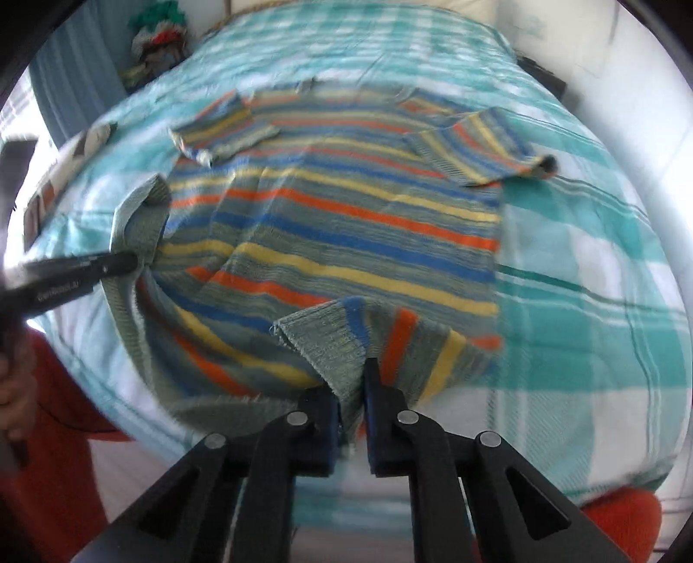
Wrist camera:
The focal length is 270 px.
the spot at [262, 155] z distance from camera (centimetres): 24.0
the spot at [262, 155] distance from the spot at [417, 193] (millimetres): 164
